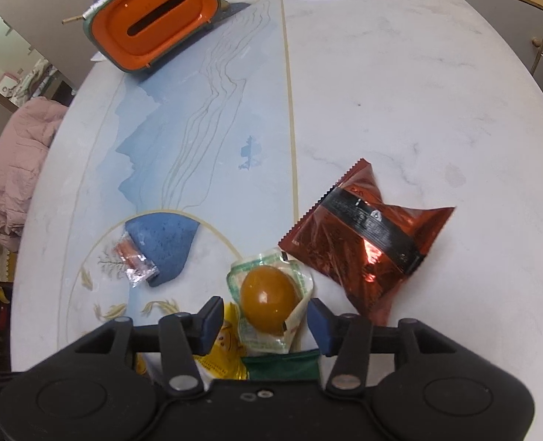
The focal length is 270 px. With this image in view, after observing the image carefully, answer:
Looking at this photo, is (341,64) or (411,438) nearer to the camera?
(411,438)

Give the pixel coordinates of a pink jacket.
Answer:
(17, 166)

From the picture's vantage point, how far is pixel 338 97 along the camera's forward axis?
23.8cm

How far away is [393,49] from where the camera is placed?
0.802 feet

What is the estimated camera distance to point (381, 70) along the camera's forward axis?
0.780 ft

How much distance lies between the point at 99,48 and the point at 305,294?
407 millimetres

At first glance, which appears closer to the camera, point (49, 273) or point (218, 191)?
point (218, 191)

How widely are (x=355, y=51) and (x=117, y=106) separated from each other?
345mm

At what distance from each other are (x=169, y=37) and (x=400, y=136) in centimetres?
35.3

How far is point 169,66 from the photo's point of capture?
1.144 feet

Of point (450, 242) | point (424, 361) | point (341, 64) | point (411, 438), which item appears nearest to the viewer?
point (411, 438)

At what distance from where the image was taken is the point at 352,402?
49 mm

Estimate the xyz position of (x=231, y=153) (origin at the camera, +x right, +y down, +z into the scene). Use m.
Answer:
(-0.037, -0.062, 0.248)

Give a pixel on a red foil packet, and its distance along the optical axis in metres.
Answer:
[368, 239], 0.132 metres

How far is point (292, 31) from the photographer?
0.300 m

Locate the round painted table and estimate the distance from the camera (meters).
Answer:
(401, 81), 0.226 meters

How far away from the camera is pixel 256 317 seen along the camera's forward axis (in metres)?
0.145

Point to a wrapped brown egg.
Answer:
[268,302]

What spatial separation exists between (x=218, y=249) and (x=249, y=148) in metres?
0.096

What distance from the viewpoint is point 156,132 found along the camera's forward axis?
0.966 ft

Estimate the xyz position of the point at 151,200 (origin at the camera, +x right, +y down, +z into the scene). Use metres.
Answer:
(-0.121, -0.022, 0.259)
